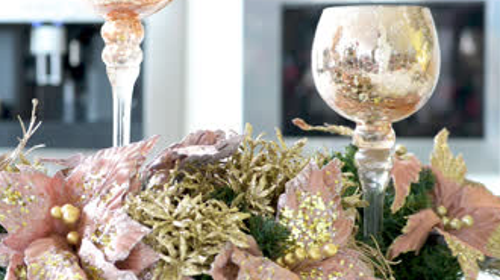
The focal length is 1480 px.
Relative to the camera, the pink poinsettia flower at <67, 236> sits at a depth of 113.1 centimeters.
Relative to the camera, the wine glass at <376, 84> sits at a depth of 125.3 centimeters.
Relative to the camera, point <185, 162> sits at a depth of 118.4 centimeters.
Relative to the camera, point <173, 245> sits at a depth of 111.0 centimeters.
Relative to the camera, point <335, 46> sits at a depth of 124.9 centimeters.
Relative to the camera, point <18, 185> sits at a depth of 112.4 centimeters.
